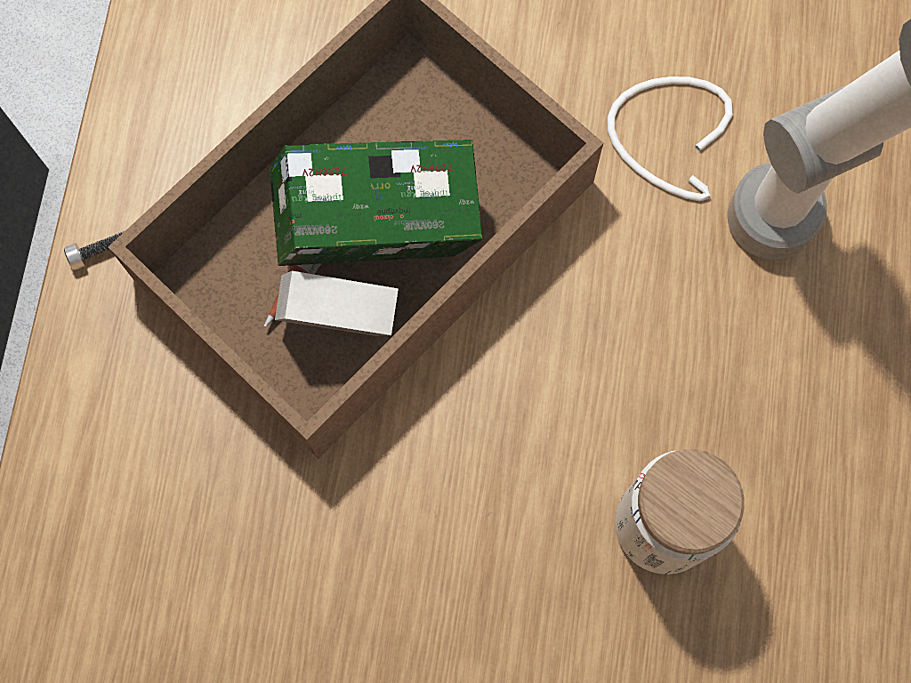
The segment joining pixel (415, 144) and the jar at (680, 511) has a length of thirty-one centimetres.
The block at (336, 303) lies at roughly ninety-three centimetres from the camera.
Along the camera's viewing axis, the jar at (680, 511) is eighty-four centimetres out.
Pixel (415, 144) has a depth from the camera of ninety-three centimetres.
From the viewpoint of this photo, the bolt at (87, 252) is one hundred centimetres away.
